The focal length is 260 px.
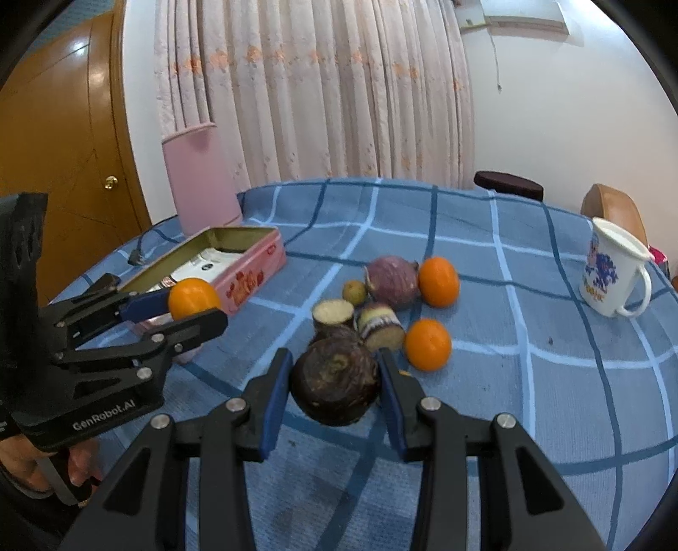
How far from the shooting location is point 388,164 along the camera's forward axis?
1.471m

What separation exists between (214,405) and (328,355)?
0.123 meters

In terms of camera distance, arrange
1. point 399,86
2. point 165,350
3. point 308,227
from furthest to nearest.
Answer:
1. point 399,86
2. point 308,227
3. point 165,350

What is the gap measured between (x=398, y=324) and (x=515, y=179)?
2238 mm

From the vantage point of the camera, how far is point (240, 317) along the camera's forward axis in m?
0.256

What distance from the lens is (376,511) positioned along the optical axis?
10.2 centimetres

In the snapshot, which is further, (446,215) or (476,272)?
(446,215)

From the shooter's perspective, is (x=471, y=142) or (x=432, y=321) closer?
(x=432, y=321)

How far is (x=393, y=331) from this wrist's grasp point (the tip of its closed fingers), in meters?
0.070

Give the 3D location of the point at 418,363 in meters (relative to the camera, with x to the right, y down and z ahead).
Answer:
(0.062, 0.052, 0.173)

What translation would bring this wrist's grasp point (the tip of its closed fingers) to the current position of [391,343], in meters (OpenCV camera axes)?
(0.045, 0.003, 0.060)

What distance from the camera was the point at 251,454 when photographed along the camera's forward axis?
0.198ft

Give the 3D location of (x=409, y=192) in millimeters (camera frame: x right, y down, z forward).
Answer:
(134, -167, 408)

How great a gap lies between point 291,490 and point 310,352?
9.1cm

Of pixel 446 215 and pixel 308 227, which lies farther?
pixel 308 227

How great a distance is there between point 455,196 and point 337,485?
1.402ft

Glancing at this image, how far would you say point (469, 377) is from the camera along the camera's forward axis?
167 mm

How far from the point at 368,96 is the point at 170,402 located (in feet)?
5.229

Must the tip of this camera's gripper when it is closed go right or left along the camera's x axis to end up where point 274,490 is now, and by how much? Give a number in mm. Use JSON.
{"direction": "left", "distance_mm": 34}

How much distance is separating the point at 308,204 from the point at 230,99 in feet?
2.738

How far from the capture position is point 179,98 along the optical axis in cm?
69.4

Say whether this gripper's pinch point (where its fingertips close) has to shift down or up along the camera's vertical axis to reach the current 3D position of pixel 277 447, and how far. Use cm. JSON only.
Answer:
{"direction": "down", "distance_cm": 6.4}

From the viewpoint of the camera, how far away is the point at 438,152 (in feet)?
5.817

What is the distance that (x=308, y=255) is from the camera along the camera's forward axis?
0.350 m

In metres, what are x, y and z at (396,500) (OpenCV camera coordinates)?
(0.036, 0.117, 0.106)

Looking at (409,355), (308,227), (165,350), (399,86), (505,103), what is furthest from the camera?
(505,103)

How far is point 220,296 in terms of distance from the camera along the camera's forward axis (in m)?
0.240
